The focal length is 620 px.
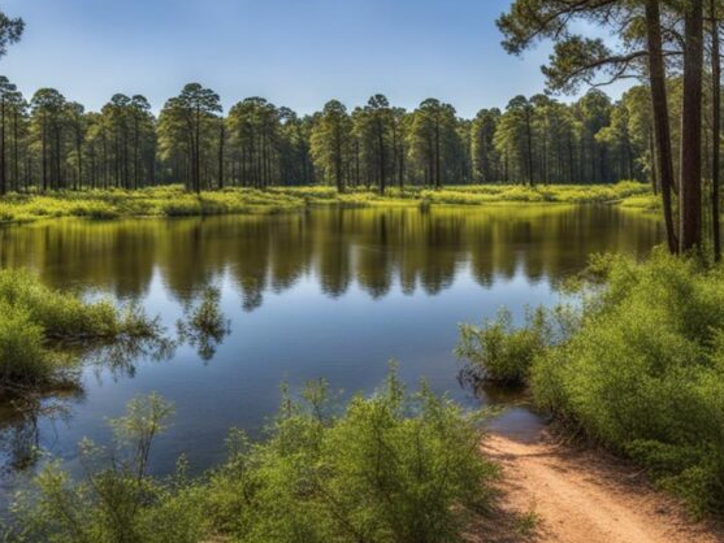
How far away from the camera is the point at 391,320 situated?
1586cm

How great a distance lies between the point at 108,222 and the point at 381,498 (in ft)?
145

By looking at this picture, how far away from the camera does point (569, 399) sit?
7.96 metres

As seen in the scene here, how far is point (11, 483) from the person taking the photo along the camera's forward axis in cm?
716

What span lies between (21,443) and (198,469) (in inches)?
104

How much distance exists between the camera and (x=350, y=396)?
9922 millimetres

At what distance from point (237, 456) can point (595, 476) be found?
386cm

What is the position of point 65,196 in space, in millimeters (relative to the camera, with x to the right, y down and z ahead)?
(-26902, -6825, 57415)

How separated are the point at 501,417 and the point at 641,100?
5710 cm

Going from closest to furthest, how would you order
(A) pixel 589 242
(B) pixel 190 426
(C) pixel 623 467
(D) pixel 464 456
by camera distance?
(D) pixel 464 456
(C) pixel 623 467
(B) pixel 190 426
(A) pixel 589 242

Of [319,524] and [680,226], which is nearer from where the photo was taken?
[319,524]

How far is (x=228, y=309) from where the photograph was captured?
1720cm

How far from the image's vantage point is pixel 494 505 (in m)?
5.98

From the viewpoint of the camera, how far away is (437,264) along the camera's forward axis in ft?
81.4

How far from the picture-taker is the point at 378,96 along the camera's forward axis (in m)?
75.5

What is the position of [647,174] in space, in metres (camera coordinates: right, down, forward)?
(34.71, -11.73, 73.66)

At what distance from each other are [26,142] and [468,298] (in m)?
73.9

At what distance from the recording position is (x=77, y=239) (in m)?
33.3

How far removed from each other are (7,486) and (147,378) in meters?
4.21

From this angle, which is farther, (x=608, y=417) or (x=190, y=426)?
(x=190, y=426)

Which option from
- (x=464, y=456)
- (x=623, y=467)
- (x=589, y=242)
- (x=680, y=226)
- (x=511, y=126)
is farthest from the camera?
(x=511, y=126)

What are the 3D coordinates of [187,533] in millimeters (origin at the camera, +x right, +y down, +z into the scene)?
(-1199, 1815, 4349)
